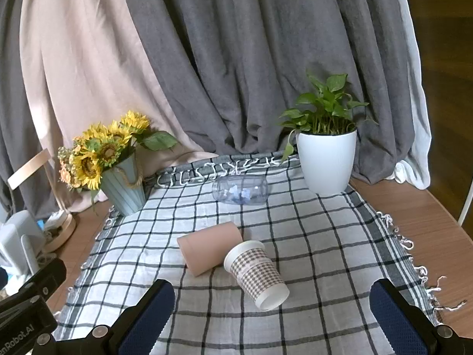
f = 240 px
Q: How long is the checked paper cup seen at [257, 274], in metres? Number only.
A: 0.109
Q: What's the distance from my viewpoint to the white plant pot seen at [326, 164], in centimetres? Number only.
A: 49.2
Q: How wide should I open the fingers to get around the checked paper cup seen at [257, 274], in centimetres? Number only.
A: 6.0
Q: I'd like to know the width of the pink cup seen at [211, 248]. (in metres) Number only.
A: 0.069
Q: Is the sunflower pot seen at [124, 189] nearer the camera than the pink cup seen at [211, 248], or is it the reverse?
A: pink cup
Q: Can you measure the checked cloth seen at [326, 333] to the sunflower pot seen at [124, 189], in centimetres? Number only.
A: 58.7
